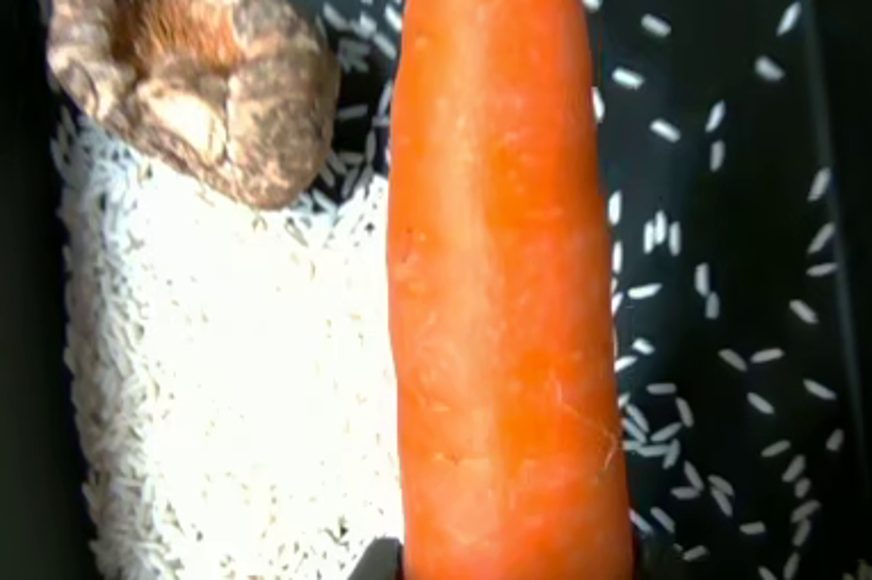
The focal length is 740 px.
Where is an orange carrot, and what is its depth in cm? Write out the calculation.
Pixel: (507, 295)
Opposite edges: (389, 324), (610, 311)
Apparent span = √((610 − 389)² + (324 − 311)²) = 221 px
Physical span ≈ 2.4 cm
Depth = focal length × physical span / apparent span = 740 × 2.4 / 221 = 8.0 cm
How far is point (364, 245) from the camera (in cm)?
15.0
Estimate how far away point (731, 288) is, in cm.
15.1
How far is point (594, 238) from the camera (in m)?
0.08
